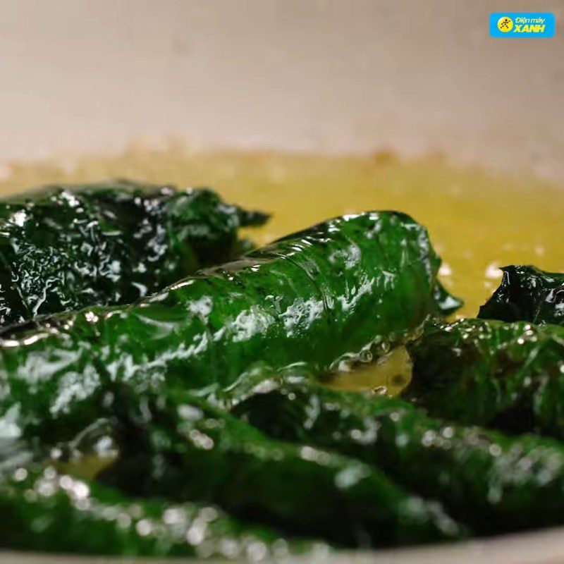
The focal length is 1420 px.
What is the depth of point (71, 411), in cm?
29.0
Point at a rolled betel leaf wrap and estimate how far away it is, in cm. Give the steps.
Location: (262, 474)
Edges: (118, 428), (462, 536)
Size in pixels = √((462 − 118)² + (536 − 428)²) = 361 px
Physical size ≈ 6.5 cm
Distance from the camera = focal length × physical size ÷ size in pixels = 1420 × 6.5 ÷ 361 = 25.6 cm
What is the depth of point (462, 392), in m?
0.29
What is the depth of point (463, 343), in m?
0.30
